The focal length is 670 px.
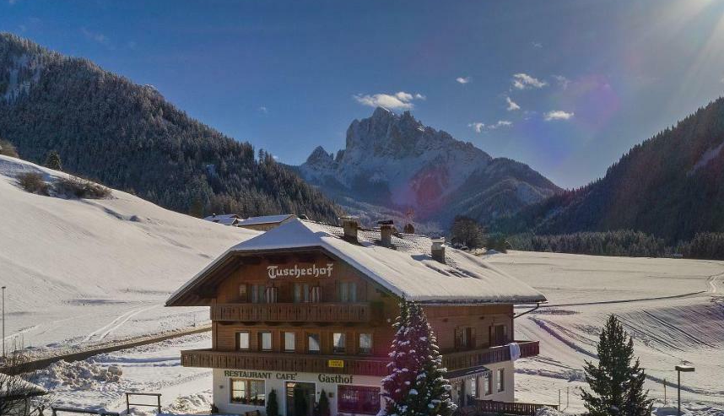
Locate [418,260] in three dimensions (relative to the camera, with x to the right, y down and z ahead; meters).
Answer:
(3.32, 3.06, 38.72)

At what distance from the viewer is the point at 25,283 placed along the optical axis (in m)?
69.6

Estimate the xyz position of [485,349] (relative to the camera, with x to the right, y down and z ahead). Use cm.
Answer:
(694, 798, 3729)

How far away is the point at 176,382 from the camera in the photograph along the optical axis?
4389cm

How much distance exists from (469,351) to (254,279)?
1229cm

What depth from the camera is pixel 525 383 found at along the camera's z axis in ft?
164

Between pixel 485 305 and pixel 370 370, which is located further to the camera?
pixel 485 305

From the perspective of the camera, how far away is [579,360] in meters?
58.2

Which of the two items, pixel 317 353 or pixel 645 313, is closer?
pixel 317 353

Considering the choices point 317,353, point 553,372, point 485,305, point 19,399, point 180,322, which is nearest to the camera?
point 19,399

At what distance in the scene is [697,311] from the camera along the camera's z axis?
74.6 metres

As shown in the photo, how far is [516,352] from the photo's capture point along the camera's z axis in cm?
4107

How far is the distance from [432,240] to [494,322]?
8113mm

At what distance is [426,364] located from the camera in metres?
25.9

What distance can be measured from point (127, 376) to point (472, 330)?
22.9m

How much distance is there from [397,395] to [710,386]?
35.4 meters

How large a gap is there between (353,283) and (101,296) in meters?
47.6

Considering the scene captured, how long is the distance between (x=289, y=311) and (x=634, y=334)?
45.8m

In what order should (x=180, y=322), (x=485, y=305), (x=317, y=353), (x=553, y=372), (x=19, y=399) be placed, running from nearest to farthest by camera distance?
(x=19, y=399)
(x=317, y=353)
(x=485, y=305)
(x=553, y=372)
(x=180, y=322)

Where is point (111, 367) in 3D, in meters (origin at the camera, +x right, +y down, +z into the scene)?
(-16.58, 10.61, 44.52)

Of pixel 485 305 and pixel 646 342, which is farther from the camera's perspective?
pixel 646 342

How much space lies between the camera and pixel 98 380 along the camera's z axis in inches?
1661

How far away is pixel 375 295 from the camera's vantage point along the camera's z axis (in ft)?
106
